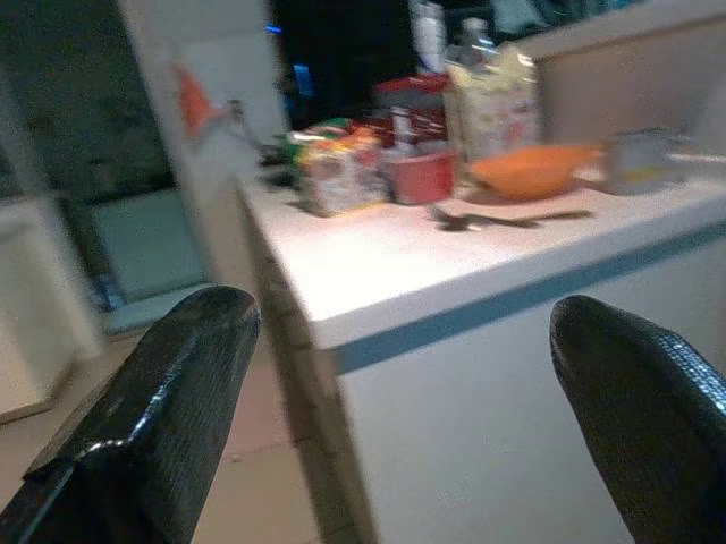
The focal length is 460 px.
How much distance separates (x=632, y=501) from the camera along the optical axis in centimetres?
7.4

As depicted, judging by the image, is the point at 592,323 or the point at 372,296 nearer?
the point at 592,323

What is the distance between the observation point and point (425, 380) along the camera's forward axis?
50.4 cm

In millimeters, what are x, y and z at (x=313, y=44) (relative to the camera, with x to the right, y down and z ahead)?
(-103, -439, 895)

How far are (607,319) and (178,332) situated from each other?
75mm

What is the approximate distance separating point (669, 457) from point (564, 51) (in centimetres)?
83.7

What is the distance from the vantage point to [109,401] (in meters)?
0.06

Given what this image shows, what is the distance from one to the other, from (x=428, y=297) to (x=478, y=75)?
1.838ft

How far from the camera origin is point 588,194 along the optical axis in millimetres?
668

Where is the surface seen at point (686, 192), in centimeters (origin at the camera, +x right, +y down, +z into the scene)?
(41.3, -10.1, 59.4)

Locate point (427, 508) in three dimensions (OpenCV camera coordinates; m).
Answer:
(0.074, 0.294, 0.569)

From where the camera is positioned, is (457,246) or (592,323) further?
(457,246)

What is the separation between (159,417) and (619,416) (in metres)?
0.07

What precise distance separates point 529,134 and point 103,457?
35.09 inches

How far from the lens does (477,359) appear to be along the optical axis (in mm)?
520

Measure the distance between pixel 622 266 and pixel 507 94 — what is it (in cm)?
39.7

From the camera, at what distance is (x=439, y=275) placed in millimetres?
470

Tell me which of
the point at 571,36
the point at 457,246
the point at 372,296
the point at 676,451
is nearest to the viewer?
the point at 676,451

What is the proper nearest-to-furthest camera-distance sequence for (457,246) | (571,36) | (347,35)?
(457,246)
(571,36)
(347,35)

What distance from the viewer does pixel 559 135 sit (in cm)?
83.1

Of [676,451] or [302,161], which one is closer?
[676,451]

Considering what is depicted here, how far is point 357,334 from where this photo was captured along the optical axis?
17.28 inches

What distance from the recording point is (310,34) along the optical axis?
2.911 ft
